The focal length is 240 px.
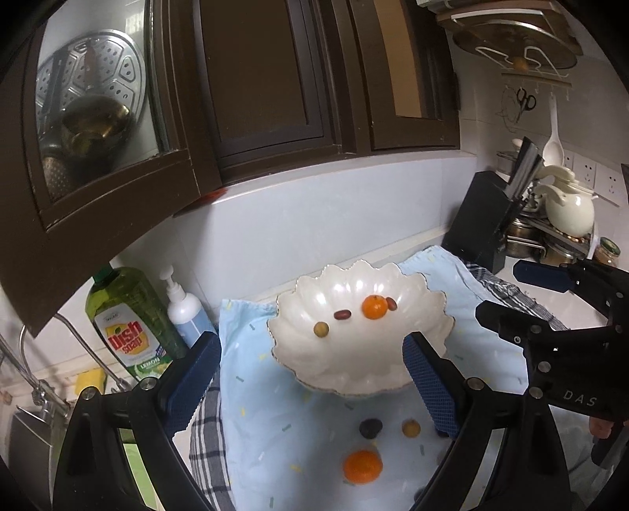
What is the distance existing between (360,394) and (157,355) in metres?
0.29

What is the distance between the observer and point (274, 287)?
1.497ft

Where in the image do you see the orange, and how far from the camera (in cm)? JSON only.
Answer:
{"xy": [363, 467], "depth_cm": 19.1}

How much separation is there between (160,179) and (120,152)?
10.3 cm

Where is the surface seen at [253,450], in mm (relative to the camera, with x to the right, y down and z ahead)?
(-76, 239, 242)

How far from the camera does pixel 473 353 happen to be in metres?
0.31

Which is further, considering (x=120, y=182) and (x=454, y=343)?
(x=454, y=343)

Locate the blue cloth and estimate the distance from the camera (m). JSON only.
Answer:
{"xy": [243, 326], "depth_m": 0.427}

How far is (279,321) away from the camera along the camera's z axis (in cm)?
37.7

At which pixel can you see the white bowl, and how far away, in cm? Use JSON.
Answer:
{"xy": [428, 314], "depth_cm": 36.1}

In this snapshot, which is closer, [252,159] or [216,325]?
[216,325]

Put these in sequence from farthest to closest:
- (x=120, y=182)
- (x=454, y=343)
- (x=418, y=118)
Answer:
(x=418, y=118), (x=454, y=343), (x=120, y=182)

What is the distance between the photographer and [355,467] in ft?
0.63

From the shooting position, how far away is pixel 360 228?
1.569 ft

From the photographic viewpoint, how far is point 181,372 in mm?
75

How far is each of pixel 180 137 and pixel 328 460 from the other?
0.45 metres

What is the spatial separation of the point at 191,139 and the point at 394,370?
0.43 m

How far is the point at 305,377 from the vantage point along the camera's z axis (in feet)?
0.95

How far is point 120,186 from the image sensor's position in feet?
0.56

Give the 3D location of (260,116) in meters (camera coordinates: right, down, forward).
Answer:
(-0.109, -0.322, 0.437)
